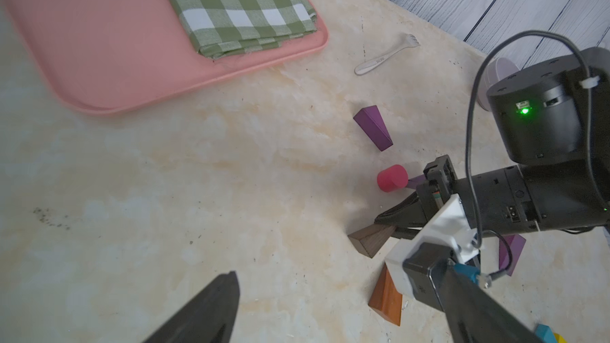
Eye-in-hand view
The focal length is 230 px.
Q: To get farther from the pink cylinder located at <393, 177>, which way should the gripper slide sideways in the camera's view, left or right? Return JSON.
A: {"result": "left"}
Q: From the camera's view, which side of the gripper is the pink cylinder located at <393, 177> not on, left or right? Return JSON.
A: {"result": "left"}
